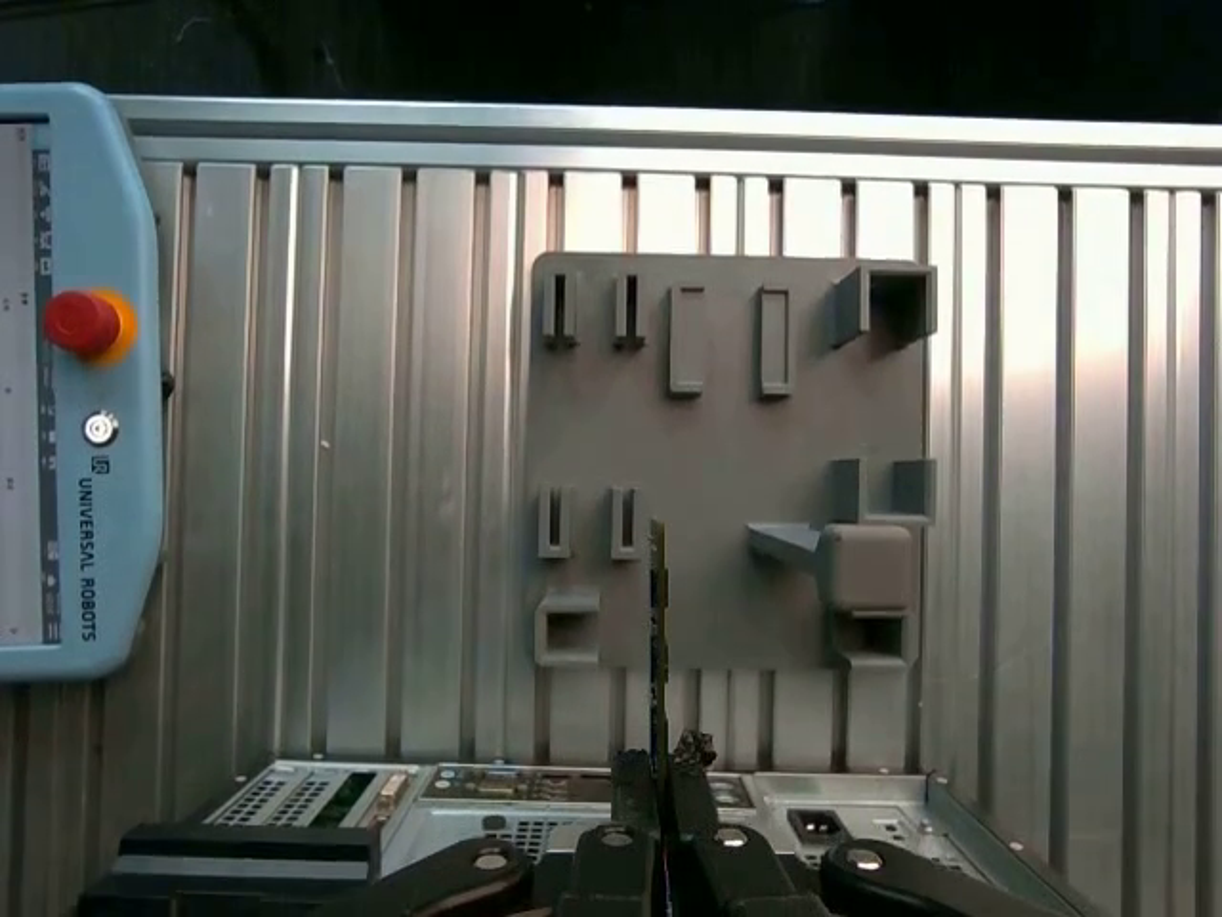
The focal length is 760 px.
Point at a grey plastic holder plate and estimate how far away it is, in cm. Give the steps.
Pixel: (711, 405)
Opposite edges: (720, 667), (729, 258)
Span in the image = sqrt((729 - 720)^2 + (667 - 258)^2) = 409 px
Physical span ≈ 21.4 cm
Distance = focal length * physical span / span in the image = 760 * 21.4 / 409 = 39.8 cm
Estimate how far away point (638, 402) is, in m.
0.396
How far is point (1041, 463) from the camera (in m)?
0.404
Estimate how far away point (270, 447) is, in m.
0.400
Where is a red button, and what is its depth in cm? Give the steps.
Pixel: (79, 323)
Opposite edges: (68, 350), (94, 297)
Span in the image = sqrt((94 - 68)^2 + (350 - 297)^2) = 59 px
Physical span ≈ 2.7 cm
Distance = focal length * physical span / span in the image = 760 * 2.7 / 59 = 34.8 cm
